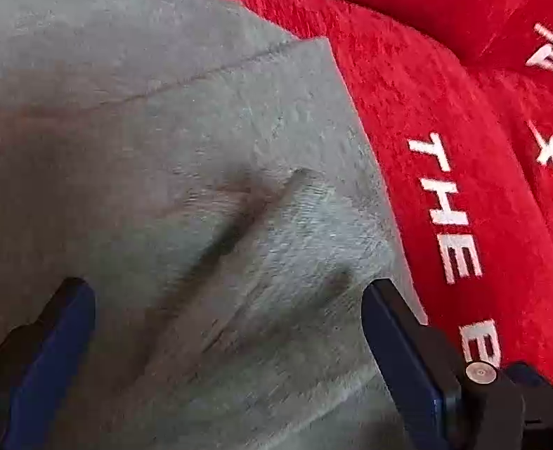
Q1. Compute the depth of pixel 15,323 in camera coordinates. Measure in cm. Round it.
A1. 12 cm.

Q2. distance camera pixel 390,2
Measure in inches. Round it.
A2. 12 in.

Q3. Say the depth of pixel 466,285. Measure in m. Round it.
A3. 0.22 m.

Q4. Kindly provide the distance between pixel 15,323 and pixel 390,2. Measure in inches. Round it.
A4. 13 in.

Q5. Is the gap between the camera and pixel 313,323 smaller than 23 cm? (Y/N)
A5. Y.

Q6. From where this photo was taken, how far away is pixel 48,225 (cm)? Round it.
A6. 13 cm.

